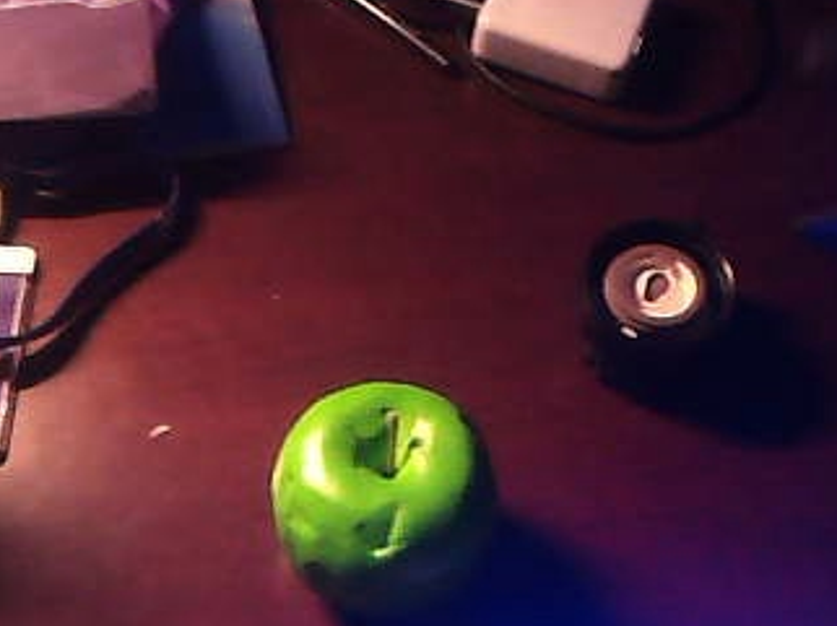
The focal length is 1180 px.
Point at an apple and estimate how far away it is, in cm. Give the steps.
Pixel: (383, 497)
Edges: (346, 385), (417, 600)
Apparent span = √((417 - 346)² + (600 - 385)²) = 226 px
Real span ≈ 7.8 cm
Distance from the camera = focal length · real span / apparent span = 1180 · 7.8 / 226 = 40.7 cm
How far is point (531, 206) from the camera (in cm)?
56.1
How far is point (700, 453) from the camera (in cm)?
48.6
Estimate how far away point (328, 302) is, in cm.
52.5
